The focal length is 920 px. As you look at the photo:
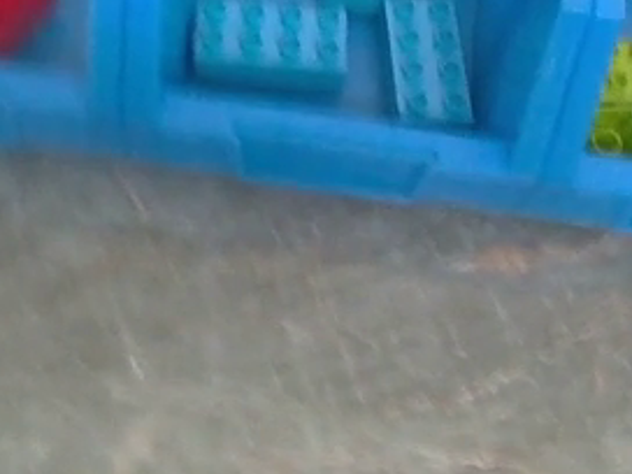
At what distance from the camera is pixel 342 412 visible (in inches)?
13.67

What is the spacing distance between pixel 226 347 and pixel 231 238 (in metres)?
0.045

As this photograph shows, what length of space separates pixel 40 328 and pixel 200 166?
0.085 m

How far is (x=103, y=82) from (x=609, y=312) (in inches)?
8.69

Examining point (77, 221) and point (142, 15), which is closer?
point (142, 15)

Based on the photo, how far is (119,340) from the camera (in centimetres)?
34.9

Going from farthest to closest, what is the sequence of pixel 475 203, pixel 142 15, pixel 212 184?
pixel 212 184, pixel 475 203, pixel 142 15

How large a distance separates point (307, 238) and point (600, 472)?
146 mm

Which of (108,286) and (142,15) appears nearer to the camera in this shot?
(142,15)

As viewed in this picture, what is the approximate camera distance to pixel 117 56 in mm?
309

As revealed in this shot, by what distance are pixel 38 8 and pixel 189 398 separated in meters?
0.175

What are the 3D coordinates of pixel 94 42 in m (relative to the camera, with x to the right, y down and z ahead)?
(-0.074, -0.065, 0.307)

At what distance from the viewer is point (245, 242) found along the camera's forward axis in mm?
370

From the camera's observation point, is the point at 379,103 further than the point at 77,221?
Yes

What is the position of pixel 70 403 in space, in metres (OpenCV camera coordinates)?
(-0.089, 0.060, 0.338)

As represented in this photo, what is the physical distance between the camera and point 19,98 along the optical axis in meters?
0.323

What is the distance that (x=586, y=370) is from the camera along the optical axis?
0.364 meters

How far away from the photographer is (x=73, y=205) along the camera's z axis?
0.369 meters

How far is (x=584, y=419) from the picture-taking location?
14.00 inches

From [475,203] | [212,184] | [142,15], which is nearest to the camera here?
[142,15]

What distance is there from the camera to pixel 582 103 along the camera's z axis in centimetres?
31.5

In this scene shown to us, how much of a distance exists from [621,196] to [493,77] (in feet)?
0.244

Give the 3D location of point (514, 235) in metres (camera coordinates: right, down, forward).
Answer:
(0.085, -0.001, 0.385)
